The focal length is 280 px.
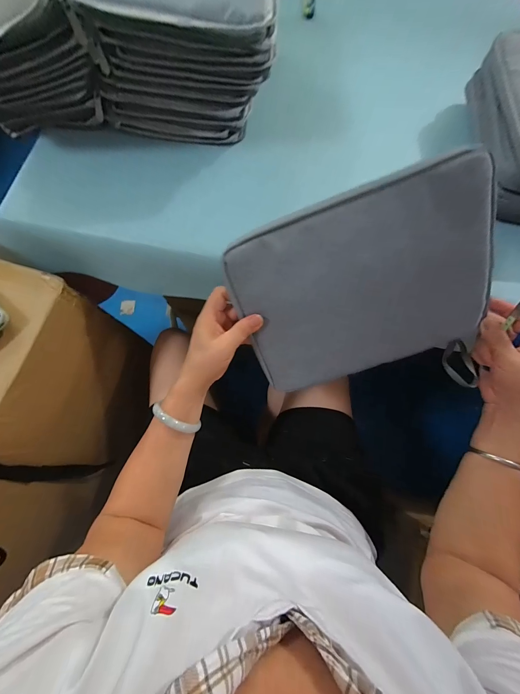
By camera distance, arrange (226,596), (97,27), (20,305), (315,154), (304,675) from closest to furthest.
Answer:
1. (304,675)
2. (226,596)
3. (97,27)
4. (20,305)
5. (315,154)

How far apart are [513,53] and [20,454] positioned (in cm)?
89.8

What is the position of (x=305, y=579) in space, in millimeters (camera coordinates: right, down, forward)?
(38, 193, 230)

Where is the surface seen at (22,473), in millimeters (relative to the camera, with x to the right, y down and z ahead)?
(-373, 199, 434)

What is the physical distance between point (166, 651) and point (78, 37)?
592 mm

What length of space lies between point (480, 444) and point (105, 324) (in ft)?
2.10

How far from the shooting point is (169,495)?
0.35 m

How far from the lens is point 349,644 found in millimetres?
193

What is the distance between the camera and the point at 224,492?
399mm

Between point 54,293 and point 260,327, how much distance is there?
1.077 ft

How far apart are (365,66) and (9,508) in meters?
0.99

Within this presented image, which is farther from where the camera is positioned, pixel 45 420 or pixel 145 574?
pixel 45 420

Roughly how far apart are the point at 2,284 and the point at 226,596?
0.51m

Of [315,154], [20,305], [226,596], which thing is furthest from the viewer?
[315,154]

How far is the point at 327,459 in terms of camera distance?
471 millimetres

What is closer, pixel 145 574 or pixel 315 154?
pixel 145 574

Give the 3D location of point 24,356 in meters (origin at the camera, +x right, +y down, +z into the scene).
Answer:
(-0.336, 0.014, 0.395)

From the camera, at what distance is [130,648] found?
0.17 metres

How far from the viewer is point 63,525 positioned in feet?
1.71

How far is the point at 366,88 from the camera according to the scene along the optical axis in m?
0.51

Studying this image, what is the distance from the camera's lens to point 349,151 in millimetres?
476

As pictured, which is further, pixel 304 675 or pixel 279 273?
pixel 279 273

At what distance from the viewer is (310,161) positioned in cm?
47.4
